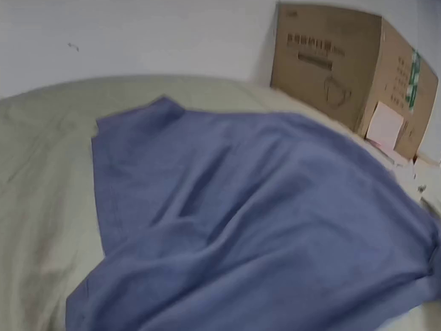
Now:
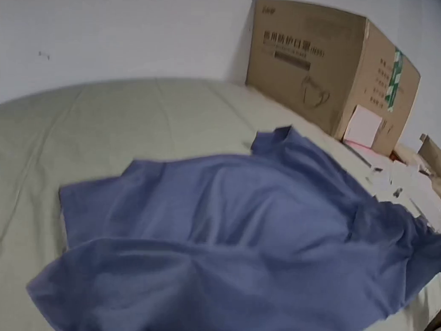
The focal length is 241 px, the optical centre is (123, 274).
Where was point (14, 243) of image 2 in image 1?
[22, 182]
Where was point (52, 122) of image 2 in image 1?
[77, 100]
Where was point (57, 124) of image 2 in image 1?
[81, 101]
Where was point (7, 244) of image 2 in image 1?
[15, 183]
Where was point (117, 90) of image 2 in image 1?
[143, 80]
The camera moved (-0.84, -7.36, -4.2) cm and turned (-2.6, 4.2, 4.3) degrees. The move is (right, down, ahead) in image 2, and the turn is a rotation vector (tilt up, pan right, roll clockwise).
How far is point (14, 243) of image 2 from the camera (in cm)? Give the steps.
Match in image 1: (22, 182)
Lens distortion: too large to triangulate
Estimated depth ≈ 29.2 cm
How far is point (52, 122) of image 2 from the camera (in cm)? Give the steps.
Match in image 1: (77, 100)
Lens distortion: too large to triangulate
Estimated depth ≈ 52.9 cm
